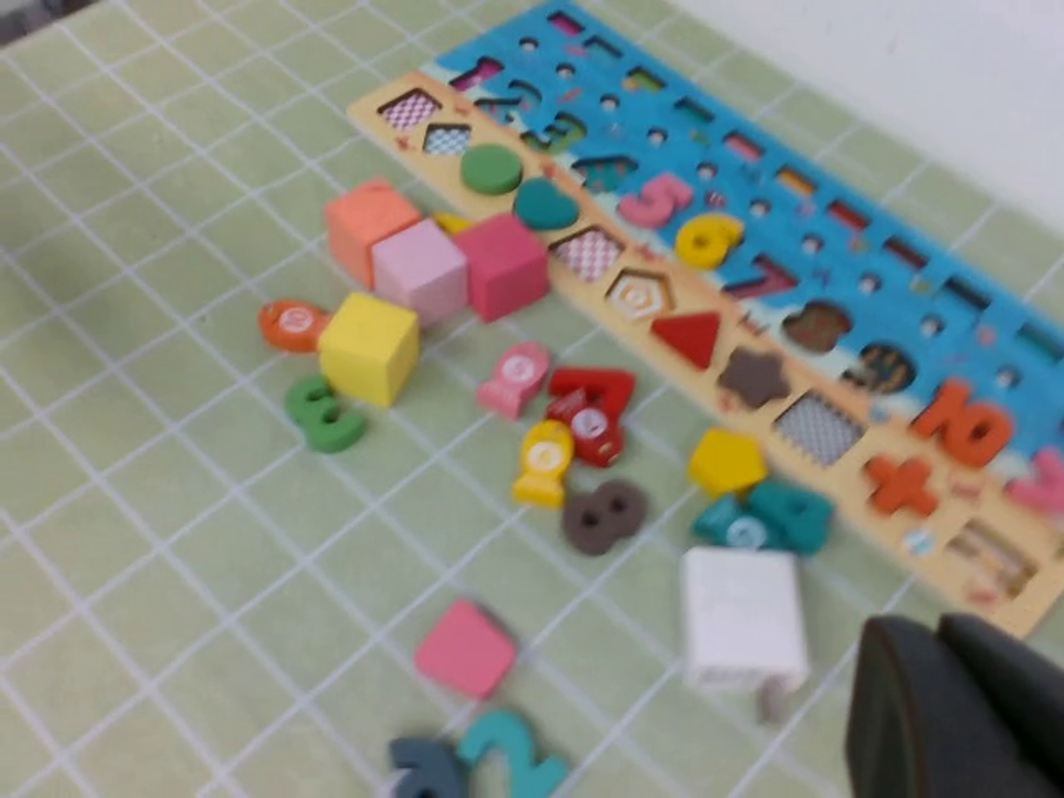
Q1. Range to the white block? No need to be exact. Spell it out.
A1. Forty centimetres

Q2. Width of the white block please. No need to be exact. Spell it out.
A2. Five centimetres

